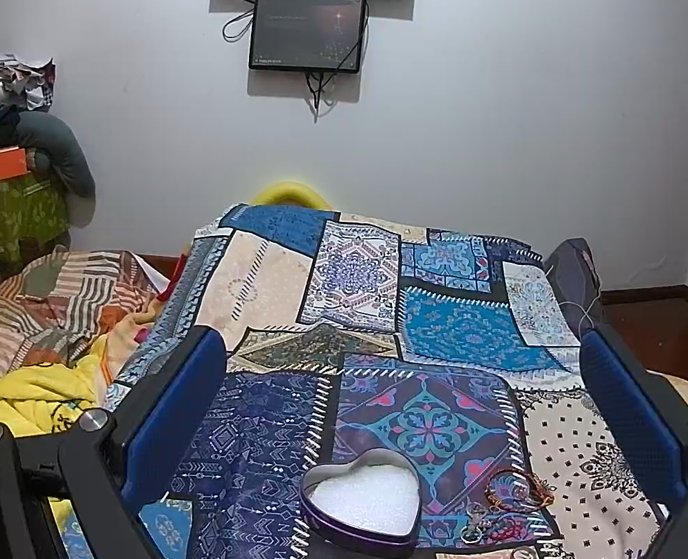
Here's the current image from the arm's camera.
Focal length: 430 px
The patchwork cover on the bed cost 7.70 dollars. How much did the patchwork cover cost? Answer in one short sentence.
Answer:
The patchwork cover cost 7.70 dollars.
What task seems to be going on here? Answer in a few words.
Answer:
Putting jewellery into a tin
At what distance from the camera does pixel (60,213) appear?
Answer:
1.505 m
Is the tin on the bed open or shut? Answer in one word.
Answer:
Open
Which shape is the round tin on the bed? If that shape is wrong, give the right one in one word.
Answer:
Heart
